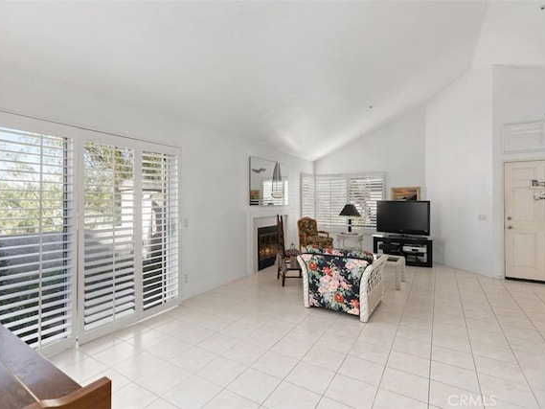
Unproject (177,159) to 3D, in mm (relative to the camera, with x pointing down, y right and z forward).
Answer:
(-605, -1279, 3804)

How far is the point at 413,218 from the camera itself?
240 inches

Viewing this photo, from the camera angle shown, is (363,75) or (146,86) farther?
(363,75)

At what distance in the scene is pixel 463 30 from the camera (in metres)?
3.87

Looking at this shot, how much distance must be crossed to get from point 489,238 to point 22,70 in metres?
6.82

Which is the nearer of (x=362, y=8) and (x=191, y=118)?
(x=362, y=8)

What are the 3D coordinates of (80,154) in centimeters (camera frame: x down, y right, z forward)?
(-49, -188, 275)

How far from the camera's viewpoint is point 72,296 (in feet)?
8.83

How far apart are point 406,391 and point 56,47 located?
3.70 meters

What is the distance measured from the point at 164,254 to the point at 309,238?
324 cm

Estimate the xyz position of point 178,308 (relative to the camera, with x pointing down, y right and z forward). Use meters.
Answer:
(1.38, -1.24, 3.74)

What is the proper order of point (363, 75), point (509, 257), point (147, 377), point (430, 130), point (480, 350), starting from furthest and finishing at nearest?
point (430, 130)
point (509, 257)
point (363, 75)
point (480, 350)
point (147, 377)

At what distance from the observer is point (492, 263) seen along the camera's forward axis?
515 cm

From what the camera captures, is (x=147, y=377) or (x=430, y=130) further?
(x=430, y=130)

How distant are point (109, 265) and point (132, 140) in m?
1.42

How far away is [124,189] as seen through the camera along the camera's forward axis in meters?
3.12

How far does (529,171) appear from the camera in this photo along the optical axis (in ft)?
16.0

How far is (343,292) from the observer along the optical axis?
346cm

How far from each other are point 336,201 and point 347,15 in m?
5.29

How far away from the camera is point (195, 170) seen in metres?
4.14

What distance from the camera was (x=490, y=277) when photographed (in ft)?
16.9

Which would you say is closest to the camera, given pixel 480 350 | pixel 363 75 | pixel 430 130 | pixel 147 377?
pixel 147 377

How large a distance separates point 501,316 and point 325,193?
15.9 feet
